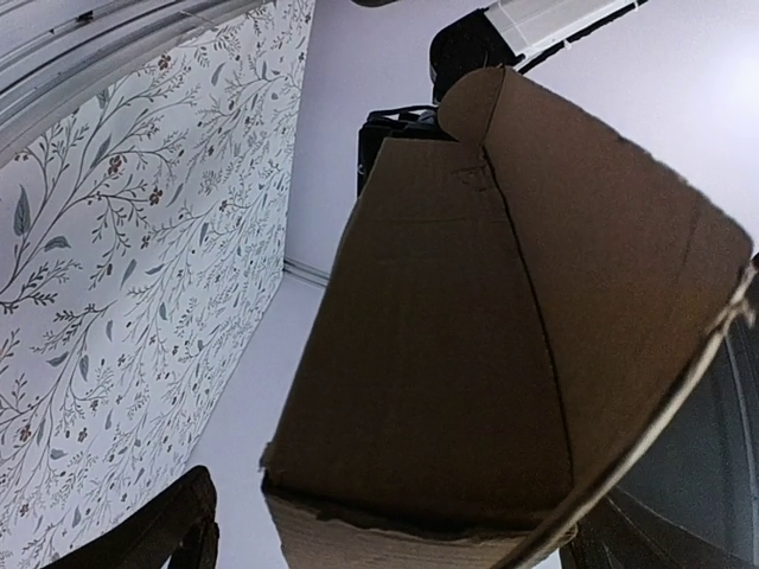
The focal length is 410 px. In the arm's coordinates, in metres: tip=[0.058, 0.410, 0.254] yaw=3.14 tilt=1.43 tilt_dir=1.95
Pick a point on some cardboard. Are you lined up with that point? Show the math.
Cardboard: at (489, 289)
Going straight down, the gripper lands: left of the picture
Offset right in the picture ≈ 0.056 m
Offset up in the picture ≈ 0.004 m
Picture right, in the arm's axes = (cos(yaw), sin(yaw)) = (cos(3.14), sin(3.14)) = (-1.000, 0.002)
Picture up, in the arm's axes = (-sin(yaw), cos(yaw)) = (-0.002, -1.000)
Move = offset right × picture right + offset up × picture up = 0.056 × (-1.000, 0.002) + 0.004 × (-0.002, -1.000) = (-0.056, -0.004) m
Goal = tip + move = (0.058, 0.410) + (-0.056, -0.004) = (0.002, 0.406) m
Length of the move = √((-0.056)² + (-0.004)²) = 0.056 m
Lined up (within 0.02 m)? 0.056 ≥ 0.02, so no
